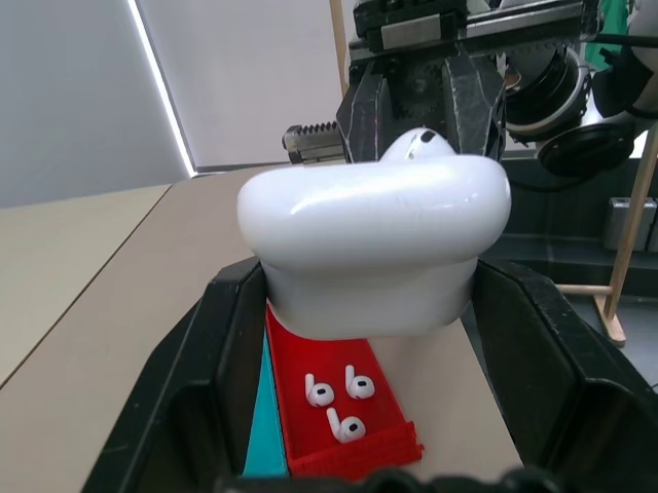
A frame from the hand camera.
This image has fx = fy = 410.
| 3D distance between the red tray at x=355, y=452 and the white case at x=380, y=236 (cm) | 17.3 |
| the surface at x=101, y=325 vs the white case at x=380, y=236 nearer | white case at x=380, y=236 |
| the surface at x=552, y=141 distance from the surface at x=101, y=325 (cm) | 42.2 |
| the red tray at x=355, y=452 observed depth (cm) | 21.0 |
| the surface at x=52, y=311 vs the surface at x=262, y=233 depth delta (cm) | 33.9 |
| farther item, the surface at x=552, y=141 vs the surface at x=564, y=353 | surface at x=552, y=141 |
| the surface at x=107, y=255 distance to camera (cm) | 50.8 |
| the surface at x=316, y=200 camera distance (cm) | 7.5 |
